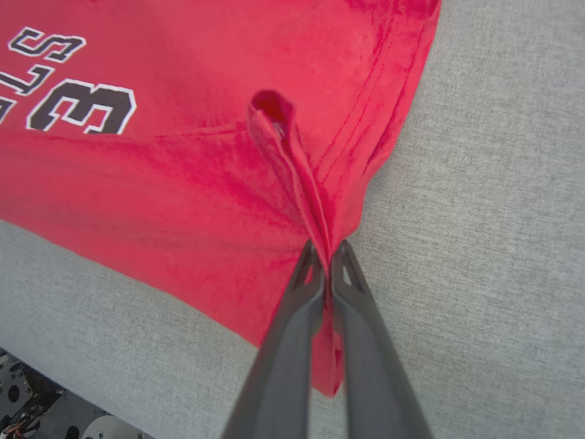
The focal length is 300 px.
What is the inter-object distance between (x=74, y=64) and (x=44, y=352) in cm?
19.8

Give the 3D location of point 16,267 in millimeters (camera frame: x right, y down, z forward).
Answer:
(-197, 34, 221)

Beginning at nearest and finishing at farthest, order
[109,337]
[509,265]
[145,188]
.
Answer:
1. [509,265]
2. [145,188]
3. [109,337]

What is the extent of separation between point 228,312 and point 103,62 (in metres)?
0.177

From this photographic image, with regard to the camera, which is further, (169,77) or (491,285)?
(169,77)

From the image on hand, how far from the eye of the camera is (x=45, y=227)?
191mm

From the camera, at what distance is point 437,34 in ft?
0.499

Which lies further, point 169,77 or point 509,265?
point 169,77

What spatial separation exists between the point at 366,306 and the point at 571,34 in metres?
0.181

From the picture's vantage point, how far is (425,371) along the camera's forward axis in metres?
0.136

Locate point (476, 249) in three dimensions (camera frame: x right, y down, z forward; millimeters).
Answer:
(86, 14, 134)

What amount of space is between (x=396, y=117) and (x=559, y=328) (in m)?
0.121

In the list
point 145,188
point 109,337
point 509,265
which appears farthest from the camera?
point 109,337

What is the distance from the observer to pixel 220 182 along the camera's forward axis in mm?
162

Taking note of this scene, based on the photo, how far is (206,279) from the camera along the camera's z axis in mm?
164

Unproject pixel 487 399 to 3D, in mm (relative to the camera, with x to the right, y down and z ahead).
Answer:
(89, 83, 128)

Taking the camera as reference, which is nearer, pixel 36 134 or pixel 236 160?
pixel 236 160

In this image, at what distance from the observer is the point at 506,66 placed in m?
0.141

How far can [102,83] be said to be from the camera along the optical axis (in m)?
0.192

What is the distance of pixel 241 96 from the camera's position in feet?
0.535

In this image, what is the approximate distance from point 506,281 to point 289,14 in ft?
0.591

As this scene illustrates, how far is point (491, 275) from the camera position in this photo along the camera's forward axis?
5.16 inches

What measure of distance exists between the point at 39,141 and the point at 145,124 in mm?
69
